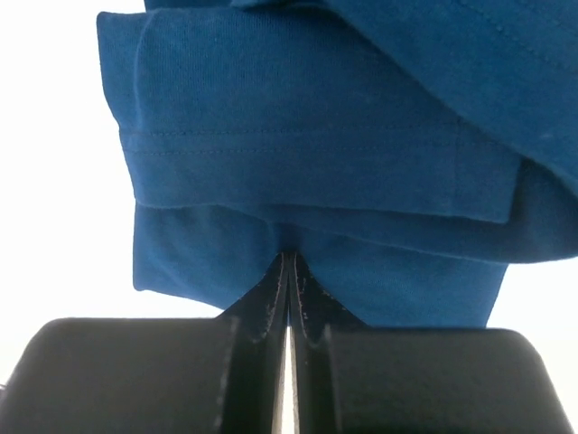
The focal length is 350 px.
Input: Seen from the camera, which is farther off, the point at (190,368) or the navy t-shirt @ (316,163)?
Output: The navy t-shirt @ (316,163) is the farther one.
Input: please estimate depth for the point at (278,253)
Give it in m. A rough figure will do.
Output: It's about 0.14 m away.
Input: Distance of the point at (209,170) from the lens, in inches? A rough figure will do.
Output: It's about 5 in away.
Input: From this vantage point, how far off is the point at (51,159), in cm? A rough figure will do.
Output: That's 19 cm.
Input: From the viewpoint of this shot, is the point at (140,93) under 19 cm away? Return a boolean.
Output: true
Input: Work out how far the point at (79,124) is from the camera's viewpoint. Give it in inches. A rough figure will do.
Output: About 7 in.
